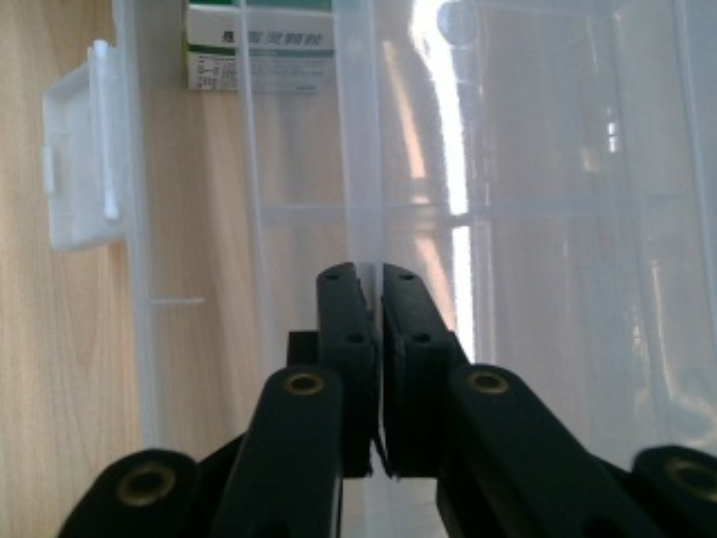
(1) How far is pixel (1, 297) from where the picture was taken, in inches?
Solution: Close to 9 inches.
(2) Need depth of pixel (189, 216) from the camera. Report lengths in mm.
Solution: It's roughly 259 millimeters from the lens.
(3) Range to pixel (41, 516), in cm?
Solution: Roughly 22 centimeters from the viewpoint.
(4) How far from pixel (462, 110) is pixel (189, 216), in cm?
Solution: I get 15 centimeters.
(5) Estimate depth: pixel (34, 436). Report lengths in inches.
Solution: Depth: 9 inches.
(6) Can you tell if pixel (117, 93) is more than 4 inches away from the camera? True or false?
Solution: true
